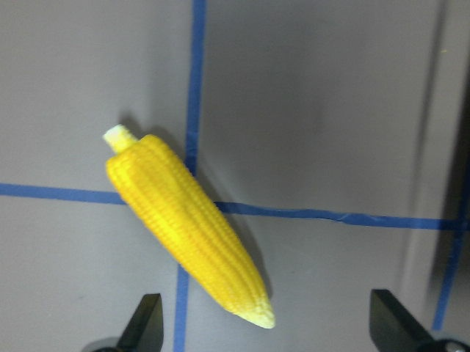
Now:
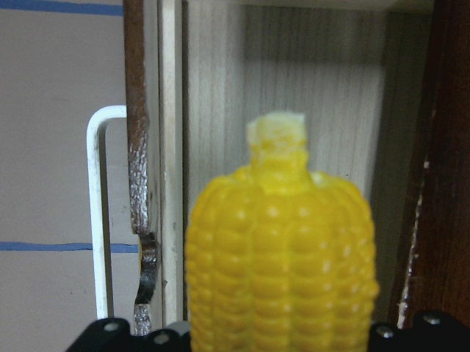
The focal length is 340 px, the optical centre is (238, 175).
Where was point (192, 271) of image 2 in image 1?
moved
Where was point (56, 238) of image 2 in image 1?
[284, 204]
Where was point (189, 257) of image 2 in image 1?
moved
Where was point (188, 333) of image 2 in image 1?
on the gripper
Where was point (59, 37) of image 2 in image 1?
out of view
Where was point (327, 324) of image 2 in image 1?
moved
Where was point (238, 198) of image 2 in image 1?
moved
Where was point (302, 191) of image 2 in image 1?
moved
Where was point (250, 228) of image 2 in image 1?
moved
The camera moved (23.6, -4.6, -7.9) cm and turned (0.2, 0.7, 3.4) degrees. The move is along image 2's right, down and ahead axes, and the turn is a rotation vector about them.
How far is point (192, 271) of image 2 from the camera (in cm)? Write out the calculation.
In image 1: it moved, so can't triangulate
Depth by eye ≈ 9.7 cm
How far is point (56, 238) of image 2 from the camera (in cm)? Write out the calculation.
In image 1: (284, 204)
Lens distortion: small
With the camera's turn undone = (284, 204) rotated by (-0.2, -0.7, -3.4) degrees = (281, 202)
Disparity in x = 281 - 56 = 225 px
Pixels from centre = 281 - 238 = 43 px
Depth = (focal length × move right - pixels from centre × move ahead) / disparity = (340 × 23.6 - 43 × (-7.9)) / 225 = (8024 - (-339.7)) / 225 = 8363.7 / 225 = 37.2 cm
